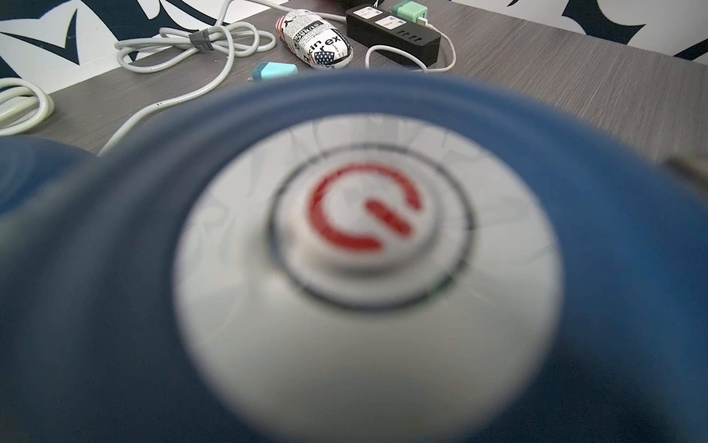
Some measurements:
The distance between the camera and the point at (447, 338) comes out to 127 millimeters.
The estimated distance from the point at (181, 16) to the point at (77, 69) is 176 millimeters.
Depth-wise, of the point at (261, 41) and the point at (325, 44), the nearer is the point at (325, 44).
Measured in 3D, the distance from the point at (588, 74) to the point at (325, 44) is 350 millimeters.
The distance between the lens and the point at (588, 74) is 330 millimeters.
